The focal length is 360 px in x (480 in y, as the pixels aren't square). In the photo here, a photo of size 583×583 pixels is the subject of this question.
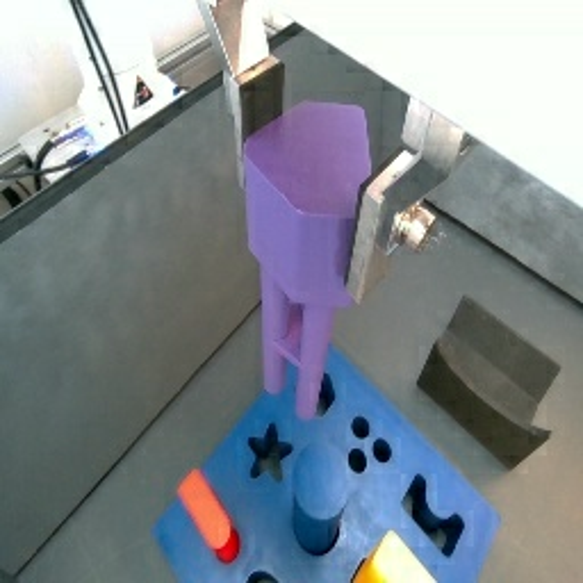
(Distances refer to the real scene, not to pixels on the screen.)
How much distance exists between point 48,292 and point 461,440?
1.520 feet

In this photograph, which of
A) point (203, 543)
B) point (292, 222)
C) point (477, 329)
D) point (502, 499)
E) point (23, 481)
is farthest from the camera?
point (477, 329)

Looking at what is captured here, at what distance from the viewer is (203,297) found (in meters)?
0.45

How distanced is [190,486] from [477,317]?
0.37m

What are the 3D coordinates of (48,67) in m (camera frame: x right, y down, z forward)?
(-0.506, -0.365, 0.758)

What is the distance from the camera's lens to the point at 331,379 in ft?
1.29

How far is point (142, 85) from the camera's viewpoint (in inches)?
21.16

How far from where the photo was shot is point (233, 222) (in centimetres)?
47.2

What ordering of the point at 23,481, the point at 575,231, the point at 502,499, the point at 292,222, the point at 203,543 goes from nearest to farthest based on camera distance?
the point at 292,222, the point at 203,543, the point at 23,481, the point at 502,499, the point at 575,231

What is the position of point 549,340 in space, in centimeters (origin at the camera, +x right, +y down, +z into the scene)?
(34.9, 4.6, 46.5)

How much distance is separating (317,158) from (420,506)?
311mm

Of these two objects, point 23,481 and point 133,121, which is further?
point 133,121

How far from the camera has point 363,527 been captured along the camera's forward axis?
323mm

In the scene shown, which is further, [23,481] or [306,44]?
[306,44]

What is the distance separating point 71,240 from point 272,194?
1.051 ft

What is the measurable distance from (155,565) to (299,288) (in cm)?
32.0

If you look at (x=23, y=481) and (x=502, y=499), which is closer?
(x=23, y=481)

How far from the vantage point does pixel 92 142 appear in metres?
0.60

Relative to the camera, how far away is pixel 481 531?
12.52 inches

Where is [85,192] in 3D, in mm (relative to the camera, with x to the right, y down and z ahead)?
(-212, -81, 376)

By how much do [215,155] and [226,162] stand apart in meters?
0.02

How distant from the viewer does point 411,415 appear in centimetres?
42.2

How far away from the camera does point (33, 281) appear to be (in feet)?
1.15
